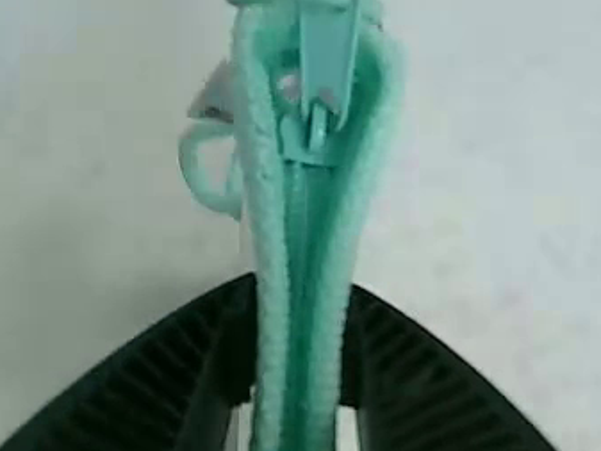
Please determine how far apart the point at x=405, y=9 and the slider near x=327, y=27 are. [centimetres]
around 24.2 centimeters
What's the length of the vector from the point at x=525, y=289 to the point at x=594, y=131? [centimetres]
around 7.9 centimeters
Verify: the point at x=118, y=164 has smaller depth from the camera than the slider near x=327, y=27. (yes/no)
no
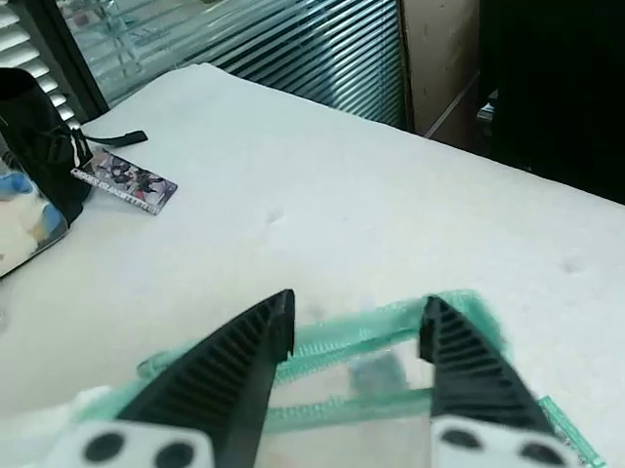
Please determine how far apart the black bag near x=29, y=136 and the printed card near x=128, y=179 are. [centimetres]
around 9.7 centimeters
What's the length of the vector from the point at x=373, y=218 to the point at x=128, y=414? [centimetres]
around 37.6 centimeters
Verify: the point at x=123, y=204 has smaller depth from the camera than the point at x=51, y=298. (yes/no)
no
